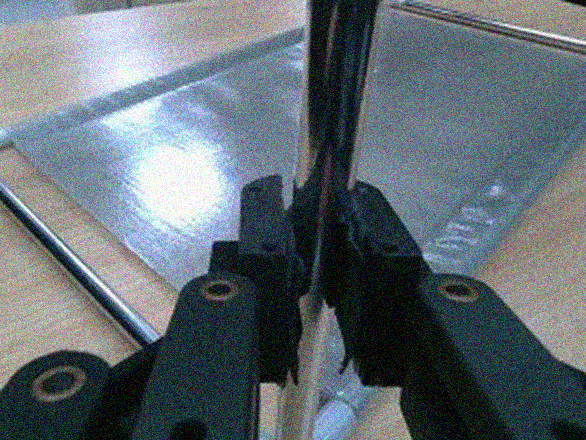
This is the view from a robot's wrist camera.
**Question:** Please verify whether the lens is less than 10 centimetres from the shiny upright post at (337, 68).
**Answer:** yes

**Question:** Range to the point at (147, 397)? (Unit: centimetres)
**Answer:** 5.3 centimetres

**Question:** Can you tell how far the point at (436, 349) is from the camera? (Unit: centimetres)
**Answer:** 6.9 centimetres

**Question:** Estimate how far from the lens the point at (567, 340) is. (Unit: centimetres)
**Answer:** 19.8 centimetres

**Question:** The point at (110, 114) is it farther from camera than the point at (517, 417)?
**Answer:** yes

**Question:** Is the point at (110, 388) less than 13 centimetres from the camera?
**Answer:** yes

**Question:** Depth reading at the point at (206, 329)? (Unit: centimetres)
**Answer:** 6.5 centimetres

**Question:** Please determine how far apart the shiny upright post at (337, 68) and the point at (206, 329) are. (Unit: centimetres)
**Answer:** 4.5 centimetres

